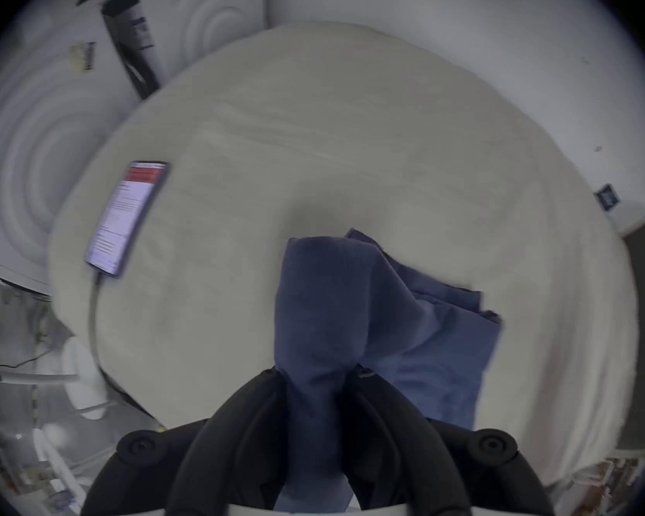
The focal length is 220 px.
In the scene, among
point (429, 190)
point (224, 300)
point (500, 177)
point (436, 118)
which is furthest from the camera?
point (436, 118)

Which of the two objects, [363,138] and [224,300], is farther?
[363,138]

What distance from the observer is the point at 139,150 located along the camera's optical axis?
25.1 centimetres

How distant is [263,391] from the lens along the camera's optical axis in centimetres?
7.5

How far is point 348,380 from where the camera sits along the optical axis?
0.088m

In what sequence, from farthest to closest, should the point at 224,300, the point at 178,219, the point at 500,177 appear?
the point at 500,177
the point at 178,219
the point at 224,300

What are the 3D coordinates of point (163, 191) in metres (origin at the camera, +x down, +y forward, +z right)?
(-0.089, 0.227, -0.203)

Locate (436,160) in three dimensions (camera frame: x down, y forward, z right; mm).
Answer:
(-141, 270, 163)

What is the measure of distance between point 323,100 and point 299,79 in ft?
0.298

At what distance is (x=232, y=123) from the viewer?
267mm

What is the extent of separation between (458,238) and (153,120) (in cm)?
53.2

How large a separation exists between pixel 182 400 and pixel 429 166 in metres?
0.403

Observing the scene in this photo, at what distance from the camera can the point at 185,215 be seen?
21.8 cm

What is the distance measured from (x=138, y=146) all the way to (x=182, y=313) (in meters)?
0.308

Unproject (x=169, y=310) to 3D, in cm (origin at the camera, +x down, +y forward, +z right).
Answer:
(5.2, 18.6, -15.7)

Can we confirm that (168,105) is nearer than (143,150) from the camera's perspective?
No

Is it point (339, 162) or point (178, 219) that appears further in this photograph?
point (339, 162)

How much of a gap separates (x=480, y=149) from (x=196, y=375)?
526 millimetres

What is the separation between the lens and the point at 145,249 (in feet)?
0.667

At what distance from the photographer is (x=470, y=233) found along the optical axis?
23.5 centimetres

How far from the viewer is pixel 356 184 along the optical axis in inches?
9.52

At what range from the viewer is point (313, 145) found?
25.8 cm
